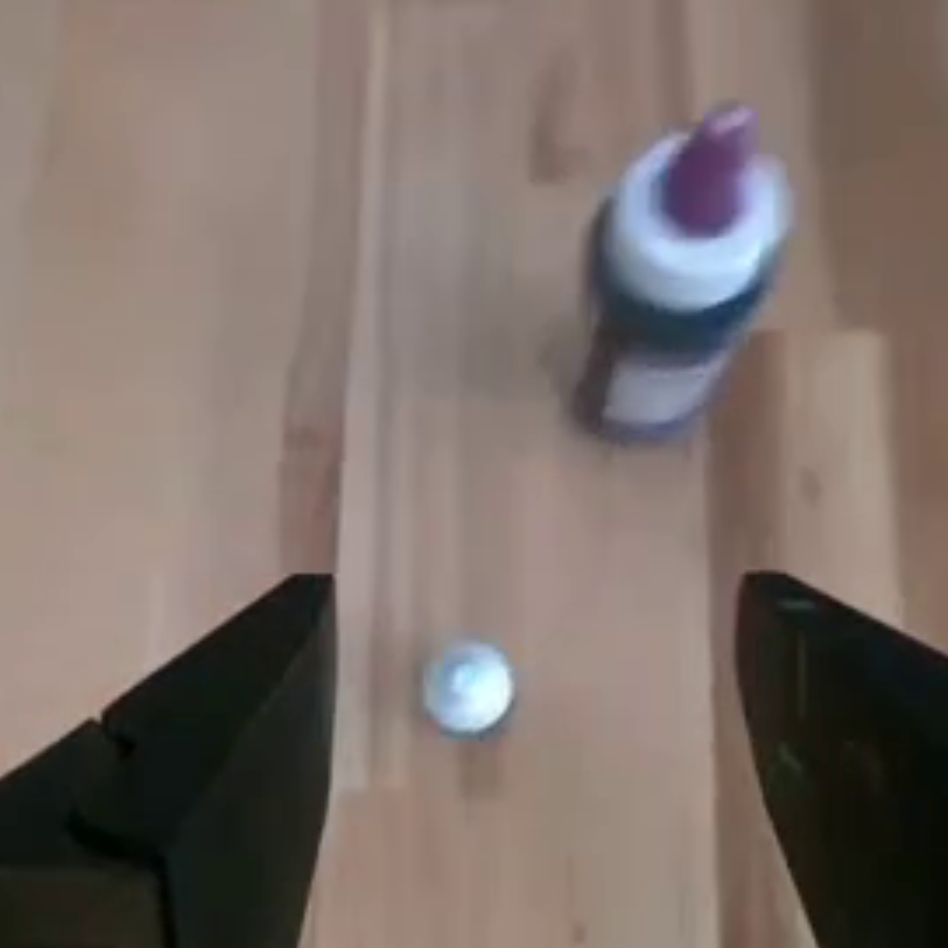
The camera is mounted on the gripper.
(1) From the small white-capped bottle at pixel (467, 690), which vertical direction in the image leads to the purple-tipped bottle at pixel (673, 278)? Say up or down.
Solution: up
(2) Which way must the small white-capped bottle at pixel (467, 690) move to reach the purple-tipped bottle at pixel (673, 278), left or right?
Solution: right
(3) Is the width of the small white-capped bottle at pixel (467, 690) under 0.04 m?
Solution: yep
